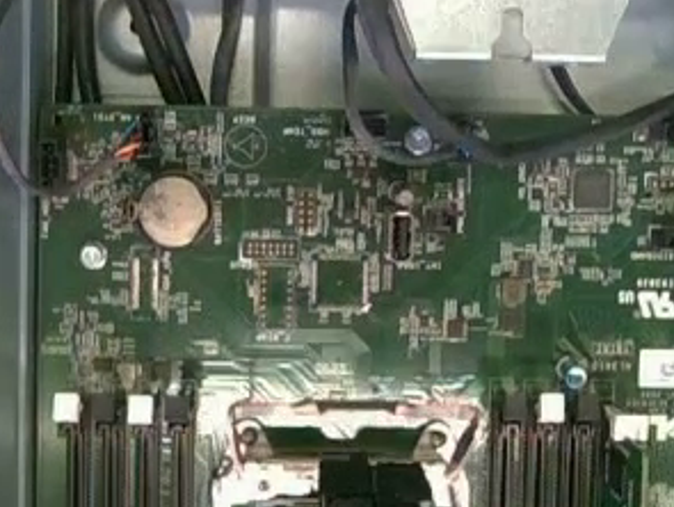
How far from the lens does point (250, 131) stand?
265mm

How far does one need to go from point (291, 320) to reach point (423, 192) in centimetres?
5.5

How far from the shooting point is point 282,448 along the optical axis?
0.28 m

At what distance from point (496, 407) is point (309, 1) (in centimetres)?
13.6

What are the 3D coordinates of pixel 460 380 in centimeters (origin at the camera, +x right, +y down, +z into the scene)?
(3.7, 3.7, 27.8)

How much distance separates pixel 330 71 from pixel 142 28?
0.193 ft

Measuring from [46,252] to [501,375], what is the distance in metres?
0.14

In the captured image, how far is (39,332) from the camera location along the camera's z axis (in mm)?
272

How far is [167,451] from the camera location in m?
0.28

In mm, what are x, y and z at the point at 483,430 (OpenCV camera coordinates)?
(44, 53, 279)

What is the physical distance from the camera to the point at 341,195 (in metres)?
0.27

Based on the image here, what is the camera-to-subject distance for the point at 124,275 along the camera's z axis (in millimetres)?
270

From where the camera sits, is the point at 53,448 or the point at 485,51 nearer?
the point at 485,51

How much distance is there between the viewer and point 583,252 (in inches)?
10.78

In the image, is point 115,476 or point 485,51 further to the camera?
point 115,476

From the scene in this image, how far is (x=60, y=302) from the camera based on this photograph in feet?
0.89

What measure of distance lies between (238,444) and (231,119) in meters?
0.10

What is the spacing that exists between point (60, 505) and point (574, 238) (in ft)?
0.57

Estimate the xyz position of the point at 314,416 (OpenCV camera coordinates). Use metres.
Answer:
(-0.007, 0.048, 0.275)

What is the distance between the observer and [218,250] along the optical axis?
0.885 ft
